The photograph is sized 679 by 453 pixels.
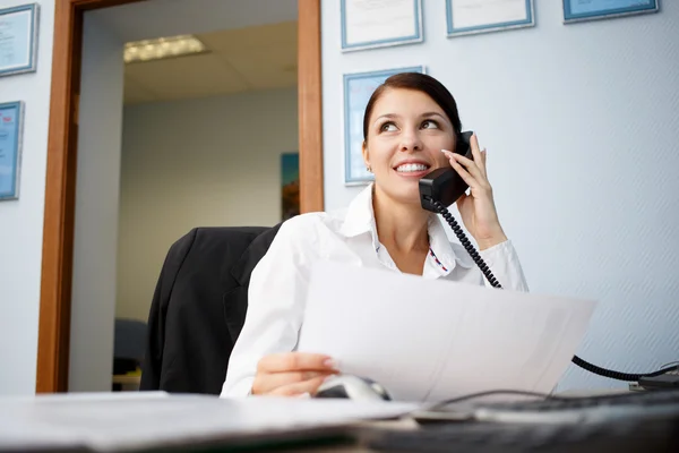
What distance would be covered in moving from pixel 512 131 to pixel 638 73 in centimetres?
41

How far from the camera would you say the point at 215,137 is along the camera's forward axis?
4.88 m

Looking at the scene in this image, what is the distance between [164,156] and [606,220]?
4.02 m

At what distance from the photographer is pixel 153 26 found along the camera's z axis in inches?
102

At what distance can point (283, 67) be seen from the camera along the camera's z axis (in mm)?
4320

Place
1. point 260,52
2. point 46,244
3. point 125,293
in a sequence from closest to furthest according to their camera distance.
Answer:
point 46,244 → point 260,52 → point 125,293

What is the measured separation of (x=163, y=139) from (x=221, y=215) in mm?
874

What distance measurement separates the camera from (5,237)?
231cm

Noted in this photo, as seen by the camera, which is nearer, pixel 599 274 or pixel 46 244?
pixel 599 274

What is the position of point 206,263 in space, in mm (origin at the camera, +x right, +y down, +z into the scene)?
(-262, 72, 1120)

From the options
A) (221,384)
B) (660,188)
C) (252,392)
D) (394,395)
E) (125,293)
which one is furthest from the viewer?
(125,293)

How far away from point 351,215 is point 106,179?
1.74 meters

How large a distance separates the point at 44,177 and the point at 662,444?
2430mm

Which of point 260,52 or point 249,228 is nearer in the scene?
point 249,228

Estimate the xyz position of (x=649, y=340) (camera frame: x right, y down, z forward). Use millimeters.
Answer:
(897, 330, 1650)

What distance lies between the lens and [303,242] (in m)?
1.12

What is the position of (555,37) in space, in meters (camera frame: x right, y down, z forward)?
(0.70, -0.61, 1.84)

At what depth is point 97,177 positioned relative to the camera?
99.1 inches

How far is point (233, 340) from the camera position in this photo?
1073 mm

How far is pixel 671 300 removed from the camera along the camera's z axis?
165 centimetres

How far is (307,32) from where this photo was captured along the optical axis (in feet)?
6.70

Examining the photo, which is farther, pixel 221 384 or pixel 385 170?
pixel 385 170

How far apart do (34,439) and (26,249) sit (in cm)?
231
